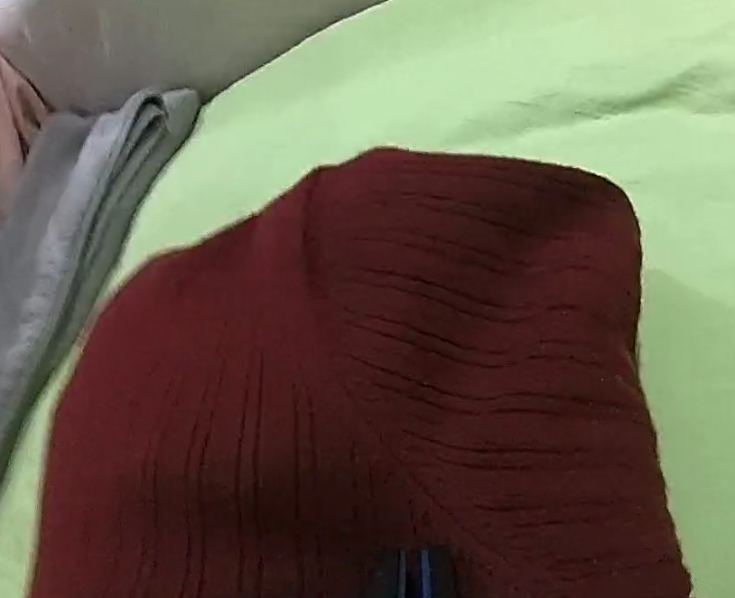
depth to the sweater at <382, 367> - 132 millimeters
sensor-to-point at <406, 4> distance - 411 millimeters
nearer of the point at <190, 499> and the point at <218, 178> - The point at <190, 499>
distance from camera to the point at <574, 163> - 233 millimeters
